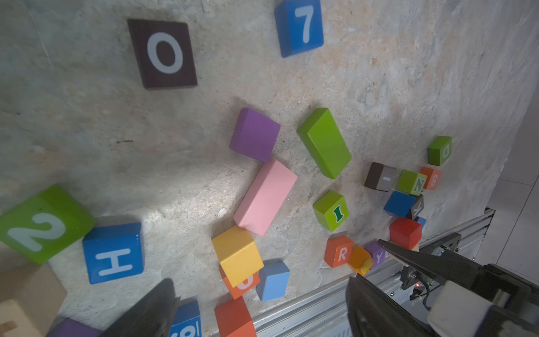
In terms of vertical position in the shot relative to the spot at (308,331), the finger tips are further up.
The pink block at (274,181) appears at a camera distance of 154 mm.
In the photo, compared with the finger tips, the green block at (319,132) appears higher.
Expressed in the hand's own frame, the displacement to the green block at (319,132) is 49 mm to the right, 47 mm up and 98 mm forward.
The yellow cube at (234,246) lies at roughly 145 mm from the camera.
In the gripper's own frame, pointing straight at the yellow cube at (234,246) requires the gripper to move down.
